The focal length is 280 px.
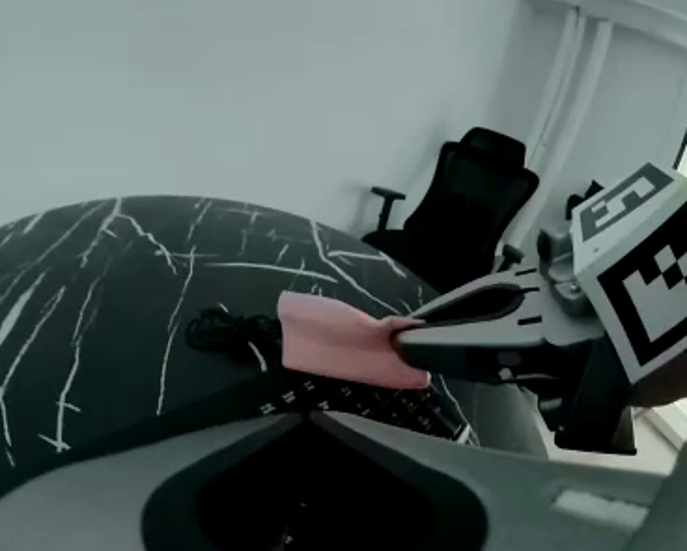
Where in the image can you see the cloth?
[336, 340]

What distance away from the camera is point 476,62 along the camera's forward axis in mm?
1210

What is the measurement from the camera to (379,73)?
904 millimetres

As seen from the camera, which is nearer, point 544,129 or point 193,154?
point 193,154

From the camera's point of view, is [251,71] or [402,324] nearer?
[402,324]

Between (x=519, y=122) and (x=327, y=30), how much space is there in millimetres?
1411

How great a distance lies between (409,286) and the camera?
0.42 metres

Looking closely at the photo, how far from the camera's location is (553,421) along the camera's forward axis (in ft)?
0.49

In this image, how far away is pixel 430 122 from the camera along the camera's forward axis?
123.4 centimetres

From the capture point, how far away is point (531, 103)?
142.9 cm

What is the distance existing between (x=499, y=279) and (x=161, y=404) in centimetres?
27.4

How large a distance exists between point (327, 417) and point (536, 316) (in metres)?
0.12

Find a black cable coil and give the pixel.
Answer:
(213, 333)

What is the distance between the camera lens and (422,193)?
1510 mm

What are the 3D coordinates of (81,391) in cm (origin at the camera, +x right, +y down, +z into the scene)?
(-20.4, 9.5, 15.9)

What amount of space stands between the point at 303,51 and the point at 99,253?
2.552 feet

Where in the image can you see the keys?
(370, 404)

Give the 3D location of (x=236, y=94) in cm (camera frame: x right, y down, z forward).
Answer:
(-28.0, -49.5, 64.8)

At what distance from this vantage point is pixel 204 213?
44.3 centimetres

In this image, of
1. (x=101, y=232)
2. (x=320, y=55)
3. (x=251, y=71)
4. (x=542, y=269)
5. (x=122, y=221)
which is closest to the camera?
(x=542, y=269)
